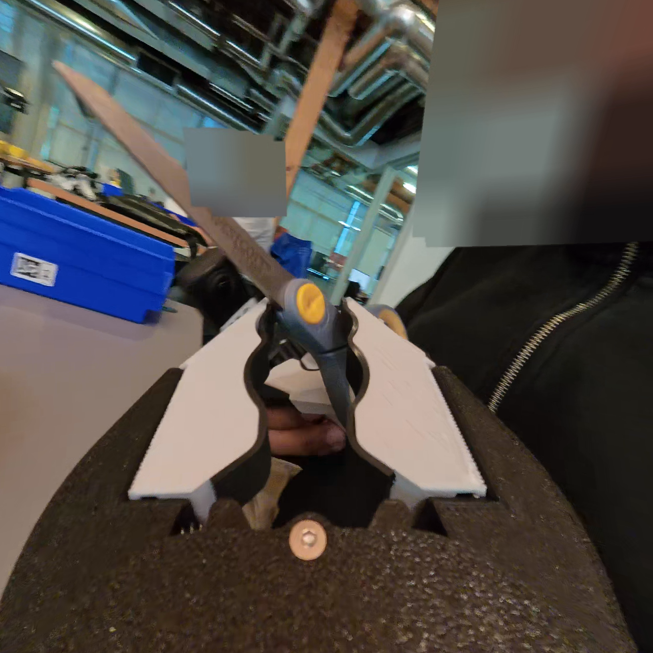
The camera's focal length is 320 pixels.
Query: Roughly how much farther back than the yellow pivot screw seen at x=309, y=301 is the grey table seen at x=29, y=366 (cm)? Just the number.
Result: 12.6
Query: Roughly how much farther back than the dark blade seen at x=142, y=145 is the black zip jacket seen at x=550, y=366 (cm)? Just the number.
Result: 10.7
Query: Roughly how much farther back than pixel x=291, y=386 is the blue bin seen at x=29, y=241 (cm)? Just the number.
Result: 17.6
Query: Roughly how much farther back than pixel x=359, y=493 is pixel x=145, y=20 (cm)? Just the number.
Result: 376.8
Query: Roughly how much farther back than pixel x=170, y=429 is pixel x=70, y=72 (cm)? Just the number.
Result: 4.2
Query: More than 5 cm between the camera and pixel x=210, y=404? True or false?
Result: true
Query: I want to know how far pixel x=138, y=593 is from the camera. I need it in cm. Just the number.
Result: 4.3
Query: What's the straight distance from pixel x=70, y=72 over to the yellow pivot screw seen at x=309, y=301 (cm)? Just the number.
Result: 12.0
